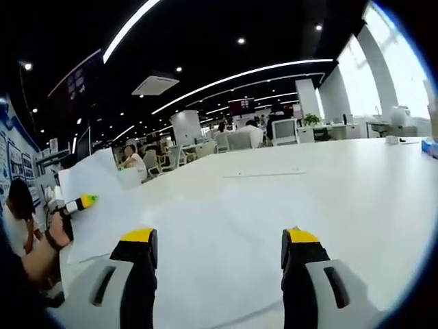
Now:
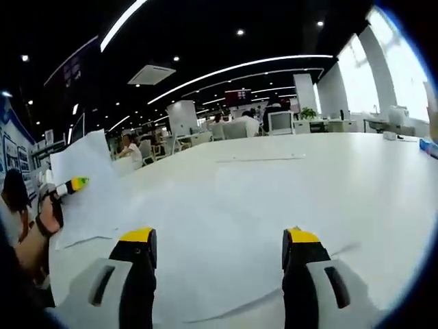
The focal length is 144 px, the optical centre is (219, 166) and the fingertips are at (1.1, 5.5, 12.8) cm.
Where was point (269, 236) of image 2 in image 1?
[271, 252]
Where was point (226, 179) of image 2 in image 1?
[232, 193]
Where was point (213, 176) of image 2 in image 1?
[218, 190]
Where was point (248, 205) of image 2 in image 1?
[252, 222]
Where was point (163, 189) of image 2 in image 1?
[169, 204]
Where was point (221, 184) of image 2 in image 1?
[226, 198]
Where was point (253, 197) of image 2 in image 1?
[257, 214]
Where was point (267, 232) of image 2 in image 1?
[270, 247]
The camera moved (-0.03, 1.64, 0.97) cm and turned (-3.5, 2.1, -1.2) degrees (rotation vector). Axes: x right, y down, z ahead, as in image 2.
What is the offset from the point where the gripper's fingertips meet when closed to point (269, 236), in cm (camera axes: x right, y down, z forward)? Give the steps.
Match in image 1: (271, 252)
Lens distortion: too large to triangulate
Depth by eye ≈ 14.1 cm
Right of the camera ≈ 5.6 cm
Down from the camera ≈ 7.8 cm
Offset = (right, down, depth) − fingertips = (5.6, 7.8, 14.1) − (1.1, 5.5, 12.8) = (4.5, 2.3, 1.3) cm
Would the fingertips close on that exact spot? no
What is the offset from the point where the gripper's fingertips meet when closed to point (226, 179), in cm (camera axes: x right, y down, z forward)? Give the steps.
Match in image 1: (232, 193)
Lens distortion: small
Corrected for the turn = (232, 193) rotated by (3.5, -2.1, 1.2) degrees = (226, 184)
Parallax in y = 184 − 179 = 5 px, too small to triangulate
Depth by eye ≈ 33.6 cm
Right of the camera ≈ 1.8 cm
Down from the camera ≈ 2.9 cm
Offset = (right, down, depth) − fingertips = (1.8, 2.9, 33.6) − (1.1, 5.5, 12.8) = (0.7, -2.6, 20.8) cm
Would the fingertips close on that exact spot? no
